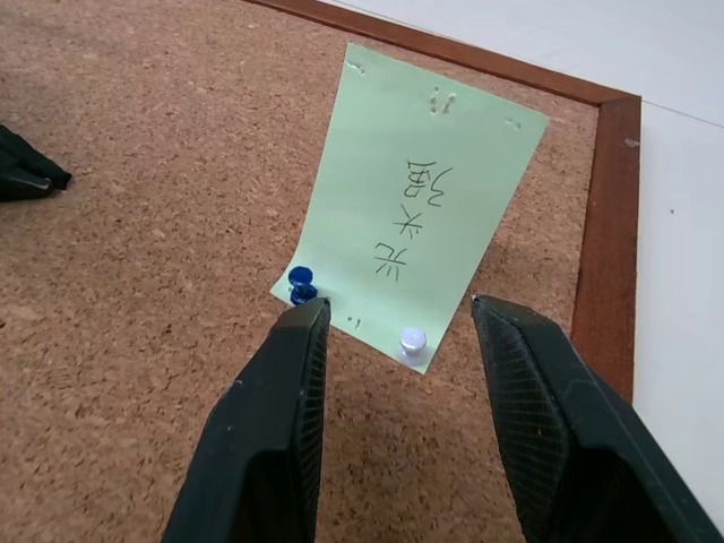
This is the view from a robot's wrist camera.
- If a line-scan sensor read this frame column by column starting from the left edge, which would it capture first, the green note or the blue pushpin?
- The blue pushpin
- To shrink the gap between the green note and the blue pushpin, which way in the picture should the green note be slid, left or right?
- Left
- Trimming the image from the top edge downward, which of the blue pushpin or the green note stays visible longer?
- The blue pushpin
